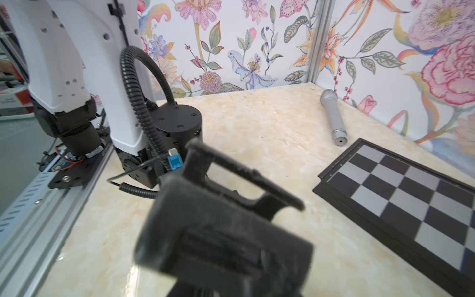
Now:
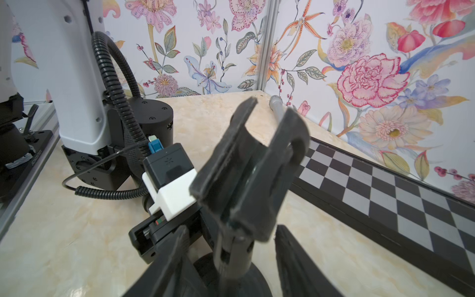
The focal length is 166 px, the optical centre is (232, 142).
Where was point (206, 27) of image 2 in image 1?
[251, 18]
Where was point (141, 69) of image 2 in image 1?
[188, 68]
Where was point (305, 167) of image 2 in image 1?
[361, 184]
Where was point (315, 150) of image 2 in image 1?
[377, 162]
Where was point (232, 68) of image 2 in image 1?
[278, 60]
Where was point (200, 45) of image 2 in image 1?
[244, 38]
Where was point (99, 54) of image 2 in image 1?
[124, 70]
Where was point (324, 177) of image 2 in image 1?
[389, 202]
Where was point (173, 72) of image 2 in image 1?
[217, 68]
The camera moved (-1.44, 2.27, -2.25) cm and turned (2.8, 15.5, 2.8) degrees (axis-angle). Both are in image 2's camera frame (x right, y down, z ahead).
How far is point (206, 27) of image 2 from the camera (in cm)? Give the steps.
Match in image 1: (251, 18)
Lens distortion: small, but non-square pixels can throw off triangulation
Estimated depth ≈ 62.1 cm
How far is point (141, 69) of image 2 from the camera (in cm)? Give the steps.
Match in image 1: (188, 68)
Lens distortion: small, but non-square pixels can throw off triangulation
Estimated depth ≈ 60.1 cm
